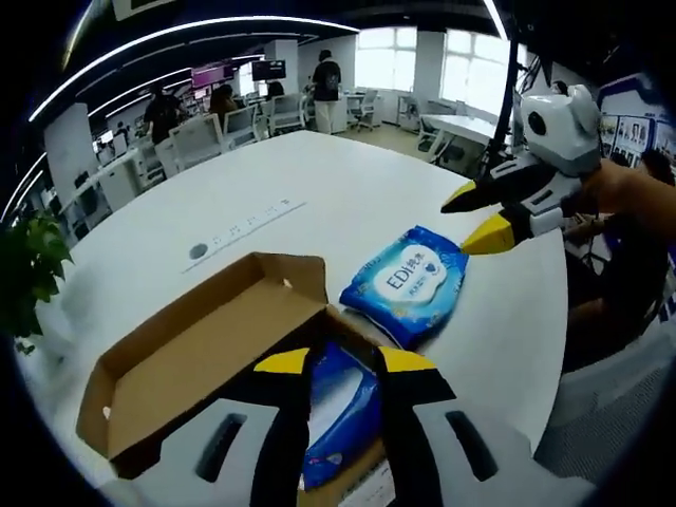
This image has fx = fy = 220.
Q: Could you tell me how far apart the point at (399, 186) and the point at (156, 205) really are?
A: 70.9 centimetres
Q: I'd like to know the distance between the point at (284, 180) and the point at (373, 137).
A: 364.8 centimetres
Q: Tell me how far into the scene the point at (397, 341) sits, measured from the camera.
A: 21.9 centimetres
